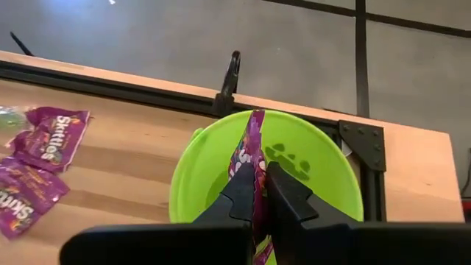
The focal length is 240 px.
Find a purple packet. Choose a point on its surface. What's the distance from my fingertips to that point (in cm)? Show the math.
Where the fingertips would meet: pixel (261, 174), depth ≈ 10.9 cm
Purple packet: pixel (45, 188), depth ≈ 27.6 cm
Ahead = object depth − fingertip depth = 27.6 − 10.9 = 16.7 cm
Right of the fingertips ≈ -23.5 cm
Down from the fingertips ≈ 4.5 cm
Total distance = √(ahead² + right² + down²) = √(16.7² + (-23.5)² + 4.5²) = 29.2 cm
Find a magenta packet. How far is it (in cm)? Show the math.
Pixel: (45, 146)
Opposite edges: (33, 166), (59, 109)
Apparent size = √((59 − 33)² + (166 − 109)²) = 63 px
True size ≈ 7.5 cm
Distance from the camera = focal length × true size ÷ apparent size = 240 × 7.5 ÷ 63 = 28.6 cm
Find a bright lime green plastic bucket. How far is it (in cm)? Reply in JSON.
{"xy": [296, 144], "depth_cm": 21.8}
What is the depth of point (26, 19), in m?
1.444
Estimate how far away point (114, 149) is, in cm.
30.4
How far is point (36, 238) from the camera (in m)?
0.261
